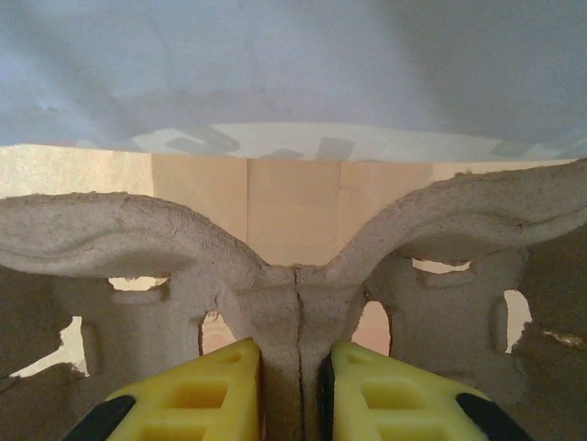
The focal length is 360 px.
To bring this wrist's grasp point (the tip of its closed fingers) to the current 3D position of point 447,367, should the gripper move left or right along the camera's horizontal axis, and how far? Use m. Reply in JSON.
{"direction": "right", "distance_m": 0.053}

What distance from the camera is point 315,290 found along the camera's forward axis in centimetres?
8.1

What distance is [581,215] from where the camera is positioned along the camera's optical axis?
0.290ft

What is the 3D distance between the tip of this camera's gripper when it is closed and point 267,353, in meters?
0.02

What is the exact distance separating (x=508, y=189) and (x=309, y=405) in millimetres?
65

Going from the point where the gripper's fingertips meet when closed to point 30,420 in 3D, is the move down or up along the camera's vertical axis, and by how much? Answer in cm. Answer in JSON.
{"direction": "down", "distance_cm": 2.8}

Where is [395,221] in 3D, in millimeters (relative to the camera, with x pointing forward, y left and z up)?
(79, -23, 0)

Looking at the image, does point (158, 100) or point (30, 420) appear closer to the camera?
point (30, 420)

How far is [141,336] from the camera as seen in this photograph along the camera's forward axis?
0.415 feet

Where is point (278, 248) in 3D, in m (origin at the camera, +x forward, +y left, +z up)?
(0.270, 0.008, -0.020)

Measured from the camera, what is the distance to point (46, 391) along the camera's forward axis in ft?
0.40

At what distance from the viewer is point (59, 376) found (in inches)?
4.97

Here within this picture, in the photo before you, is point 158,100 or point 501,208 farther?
point 158,100

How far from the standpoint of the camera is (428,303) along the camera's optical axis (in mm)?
121

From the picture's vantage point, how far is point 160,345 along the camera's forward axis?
0.13 metres

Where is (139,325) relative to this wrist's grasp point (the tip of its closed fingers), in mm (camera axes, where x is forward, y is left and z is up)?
(33, 54, -1)

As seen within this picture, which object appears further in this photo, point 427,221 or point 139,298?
point 139,298

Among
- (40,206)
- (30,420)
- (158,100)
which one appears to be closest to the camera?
(40,206)

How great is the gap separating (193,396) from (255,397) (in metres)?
0.01

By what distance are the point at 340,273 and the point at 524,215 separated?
0.150 feet

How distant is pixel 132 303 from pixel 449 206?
0.11m

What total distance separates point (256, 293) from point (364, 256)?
25 mm

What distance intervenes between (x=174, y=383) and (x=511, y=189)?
83 mm

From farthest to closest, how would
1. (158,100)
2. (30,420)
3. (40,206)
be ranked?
(158,100) → (30,420) → (40,206)

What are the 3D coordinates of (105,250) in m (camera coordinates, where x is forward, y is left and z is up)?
(0.082, 0.042, -0.007)

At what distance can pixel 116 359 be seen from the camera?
130 mm

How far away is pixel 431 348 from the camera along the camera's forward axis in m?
0.12
